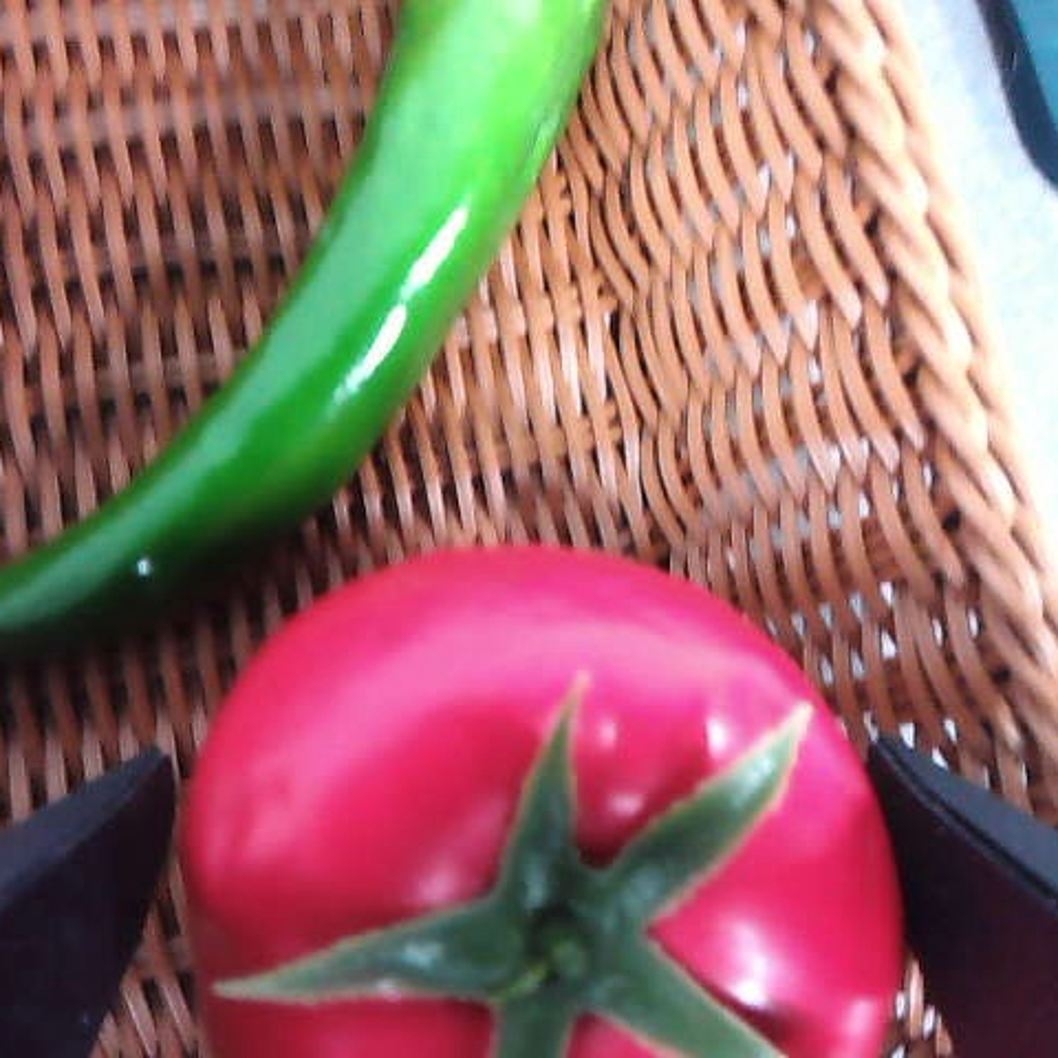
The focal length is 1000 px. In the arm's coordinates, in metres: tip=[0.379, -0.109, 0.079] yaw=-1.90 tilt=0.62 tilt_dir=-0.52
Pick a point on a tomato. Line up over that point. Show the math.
Tomato: at (371, 748)
Going straight down, the gripper lands at: (531, 770)
Error right in the picture: about -0.019 m
Error up in the picture: about 0.002 m
Picture right, in the arm's axes = (cos(yaw), sin(yaw)) = (cos(-1.90), sin(-1.90)) = (-0.323, -0.946)
Picture up, in the arm's axes = (-sin(yaw), cos(yaw)) = (0.946, -0.323)
Move = error right * picture right + error up * picture up = -0.019 * (-0.323, -0.946) + 0.002 * (0.946, -0.323) = (0.008, 0.017) m
Goal = tip + move = (0.379, -0.109) + (0.008, 0.017) = (0.387, -0.092) m
Length of the move = sqrt(0.008^2 + 0.017^2) = 0.019 m
Lined up before the move (within 0.02 m)? 0.019 < 0.02, so yes
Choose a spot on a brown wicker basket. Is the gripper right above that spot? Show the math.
Brown wicker basket: at (715, 373)
Going straight down, the gripper lands at: (531, 770)
Error right in the picture: about 0.034 m
Error up in the picture: about 0.062 m
Picture right, in the arm's axes = (cos(yaw), sin(yaw)) = (cos(-1.90), sin(-1.90)) = (-0.323, -0.946)
Picture up, in the arm's axes = (-sin(yaw), cos(yaw)) = (0.946, -0.323)
Move = error right * picture right + error up * picture up = 0.034 * (-0.323, -0.946) + 0.062 * (0.946, -0.323) = (0.048, -0.052) m
Goal = tip + move = (0.379, -0.109) + (0.048, -0.052) = (0.427, -0.161) m
Length of the move = sqrt(0.048^2 + (-0.052)^2) = 0.071 m
Lined up (within 0.02 m)? 0.071 >= 0.02, so no
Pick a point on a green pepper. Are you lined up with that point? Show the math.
Green pepper: at (479, 87)
Going straight down, the gripper lands at: (531, 770)
Error right in the picture: about -0.006 m
Error up in the picture: about 0.099 m
Picture right, in the arm's axes = (cos(yaw), sin(yaw)) = (cos(-1.90), sin(-1.90)) = (-0.323, -0.946)
Picture up, in the arm's axes = (-sin(yaw), cos(yaw)) = (0.946, -0.323)
Move = error right * picture right + error up * picture up = -0.006 * (-0.323, -0.946) + 0.099 * (0.946, -0.323) = (0.096, -0.026) m
Goal = tip + move = (0.379, -0.109) + (0.096, -0.026) = (0.475, -0.135) m
Length of the move = sqrt(0.096^2 + (-0.026)^2) = 0.099 m
Lined up (within 0.02 m)? 0.099 >= 0.02, so no
